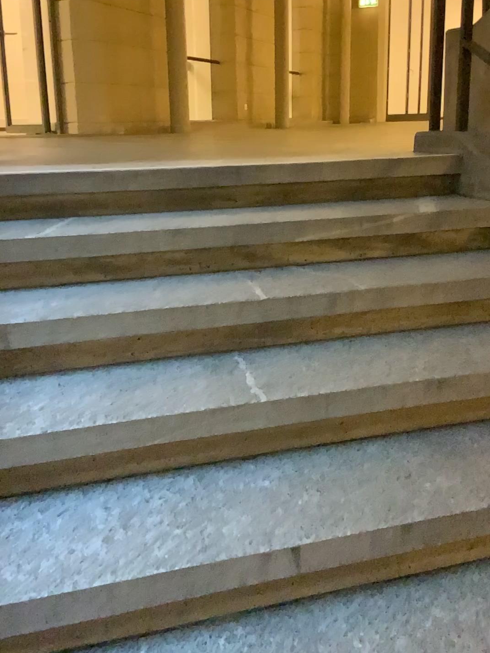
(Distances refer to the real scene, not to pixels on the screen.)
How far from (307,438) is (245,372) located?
0.73 feet

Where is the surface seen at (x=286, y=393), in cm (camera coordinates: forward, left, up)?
(171, -10, -15)

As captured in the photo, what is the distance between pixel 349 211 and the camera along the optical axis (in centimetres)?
241

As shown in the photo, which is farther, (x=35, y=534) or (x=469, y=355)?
(x=469, y=355)

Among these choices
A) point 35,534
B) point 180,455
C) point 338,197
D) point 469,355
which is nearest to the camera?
point 35,534

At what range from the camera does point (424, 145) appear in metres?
2.85

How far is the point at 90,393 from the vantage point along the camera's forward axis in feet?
5.64

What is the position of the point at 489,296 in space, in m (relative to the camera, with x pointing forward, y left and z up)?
(2.16, -0.72, 0.09)

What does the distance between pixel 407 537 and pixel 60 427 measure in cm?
74

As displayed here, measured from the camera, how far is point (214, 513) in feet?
4.90

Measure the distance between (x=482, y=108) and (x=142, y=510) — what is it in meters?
2.19

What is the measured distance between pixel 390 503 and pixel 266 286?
2.38 ft

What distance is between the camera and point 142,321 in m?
1.88

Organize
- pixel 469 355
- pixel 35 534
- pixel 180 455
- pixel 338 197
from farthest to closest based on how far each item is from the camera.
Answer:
pixel 338 197 > pixel 469 355 > pixel 180 455 > pixel 35 534

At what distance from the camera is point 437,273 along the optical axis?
85.6 inches

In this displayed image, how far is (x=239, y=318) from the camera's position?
1.96 meters

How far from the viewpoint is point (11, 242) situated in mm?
2046

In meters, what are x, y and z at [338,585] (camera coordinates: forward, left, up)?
(1.49, -0.19, -0.51)

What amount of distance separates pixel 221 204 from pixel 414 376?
995mm

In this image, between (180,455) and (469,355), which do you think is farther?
(469,355)

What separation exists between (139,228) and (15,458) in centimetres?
85

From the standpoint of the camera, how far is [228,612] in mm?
1431
